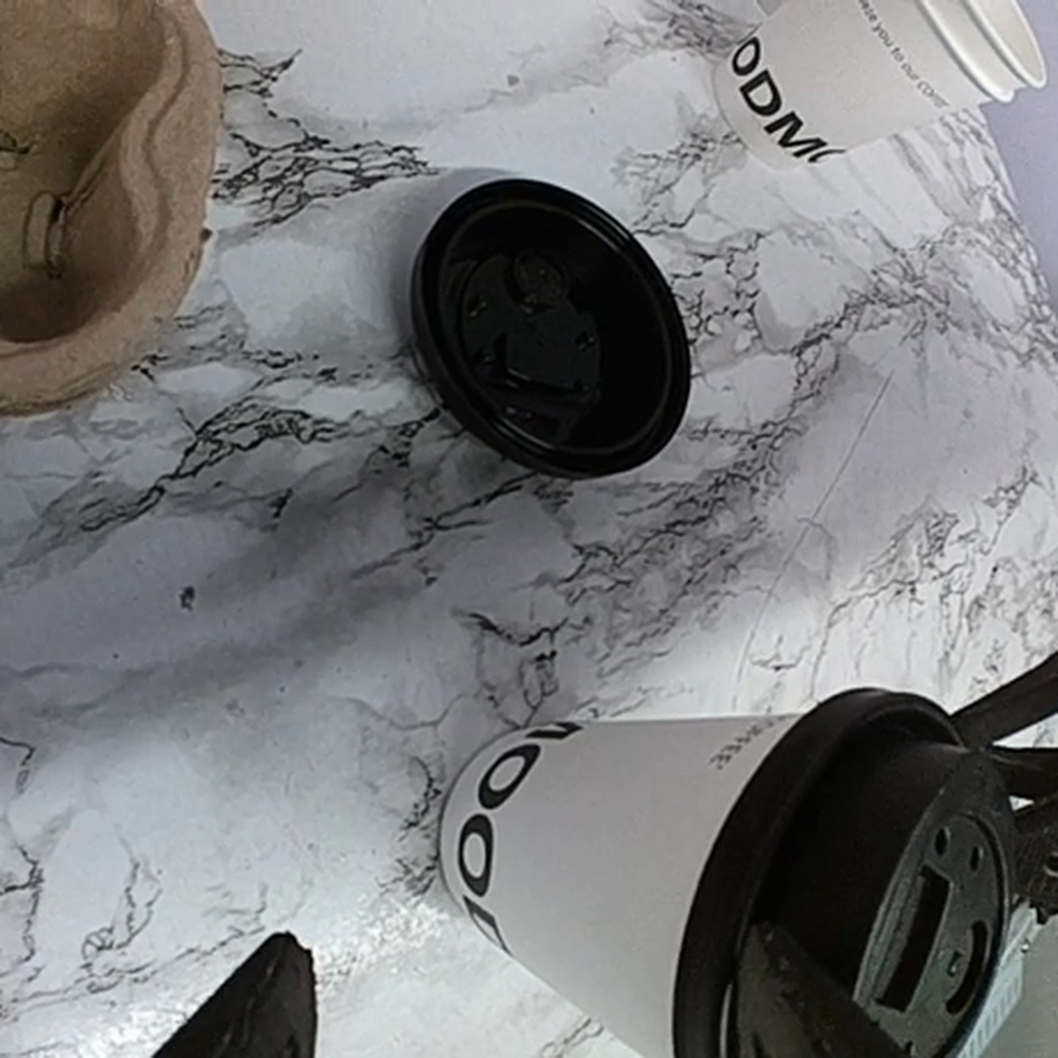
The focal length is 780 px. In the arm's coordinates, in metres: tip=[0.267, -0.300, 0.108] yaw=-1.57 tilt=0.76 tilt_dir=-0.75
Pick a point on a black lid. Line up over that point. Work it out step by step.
Black lid: at (553, 339)
Spot straight below the gripper: (303, 824)
Error right in the picture ≈ 0.073 m
Error up in the picture ≈ 0.133 m
Picture right, in the arm's axes = (cos(yaw), sin(yaw)) = (cos(-1.57), sin(-1.57)) = (0.001, -1.000)
Picture up, in the arm's axes = (-sin(yaw), cos(yaw)) = (1.000, 0.001)
Move = error right * picture right + error up * picture up = 0.073 * (0.001, -1.000) + 0.133 * (1.000, 0.001) = (0.133, -0.073) m
New position = tip + move = (0.267, -0.300) + (0.133, -0.073) = (0.400, -0.373) m
Distance to move = sqrt(0.133^2 + (-0.073)^2) = 0.152 m
Lined up before the move (within 0.02 m)? 0.152 >= 0.02, so no
